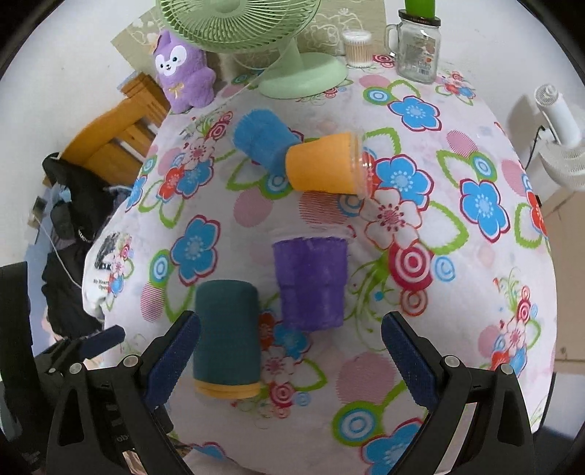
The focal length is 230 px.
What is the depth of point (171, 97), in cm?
36.3
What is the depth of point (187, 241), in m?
0.29
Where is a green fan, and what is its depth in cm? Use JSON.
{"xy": [305, 75], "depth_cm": 31.3}
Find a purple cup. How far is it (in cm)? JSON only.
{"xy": [311, 266], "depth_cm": 16.6}
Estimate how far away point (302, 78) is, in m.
0.31
